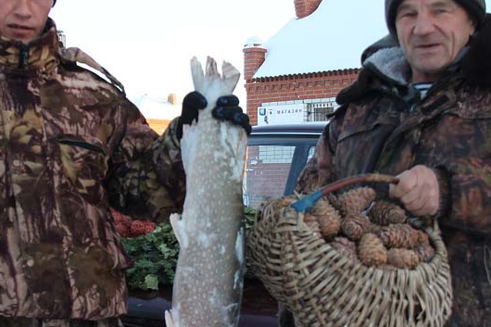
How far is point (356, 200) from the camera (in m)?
2.250
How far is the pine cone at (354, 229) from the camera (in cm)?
216.8
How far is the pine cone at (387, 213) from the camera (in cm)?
220.9
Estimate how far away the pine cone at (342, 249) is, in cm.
211.7
